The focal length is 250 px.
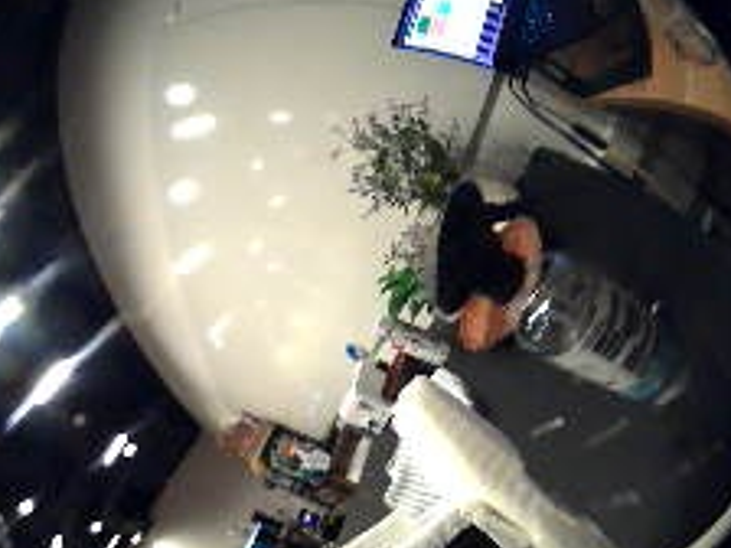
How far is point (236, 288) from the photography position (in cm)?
128.8

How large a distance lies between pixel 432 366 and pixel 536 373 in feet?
1.558

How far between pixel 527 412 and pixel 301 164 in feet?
2.926

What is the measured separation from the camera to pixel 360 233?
0.890m

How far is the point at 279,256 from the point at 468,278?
3.407 ft

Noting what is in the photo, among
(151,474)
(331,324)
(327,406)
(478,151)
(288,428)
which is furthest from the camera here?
(151,474)

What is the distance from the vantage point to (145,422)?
2977mm

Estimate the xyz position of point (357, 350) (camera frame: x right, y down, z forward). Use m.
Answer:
(-0.027, 0.280, 0.876)

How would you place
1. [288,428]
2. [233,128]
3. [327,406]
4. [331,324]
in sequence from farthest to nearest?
1. [288,428]
2. [327,406]
3. [331,324]
4. [233,128]

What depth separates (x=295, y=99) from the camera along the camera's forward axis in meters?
0.677

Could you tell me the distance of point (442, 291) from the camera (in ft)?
0.426

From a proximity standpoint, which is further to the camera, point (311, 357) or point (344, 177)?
point (311, 357)

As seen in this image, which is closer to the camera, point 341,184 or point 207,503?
point 341,184

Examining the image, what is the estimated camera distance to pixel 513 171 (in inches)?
24.25

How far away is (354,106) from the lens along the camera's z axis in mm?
651

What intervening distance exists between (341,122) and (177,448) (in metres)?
6.872

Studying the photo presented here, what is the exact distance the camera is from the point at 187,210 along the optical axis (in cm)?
106.8

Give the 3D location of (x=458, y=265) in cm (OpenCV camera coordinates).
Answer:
(5.0, -0.5, 12.9)

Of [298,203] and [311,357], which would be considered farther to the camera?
[311,357]

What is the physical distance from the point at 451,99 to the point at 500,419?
719 mm

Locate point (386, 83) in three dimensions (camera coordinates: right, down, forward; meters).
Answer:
(0.068, -0.529, 0.588)

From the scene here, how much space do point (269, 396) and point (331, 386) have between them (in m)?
0.829

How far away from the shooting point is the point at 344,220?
88.1cm
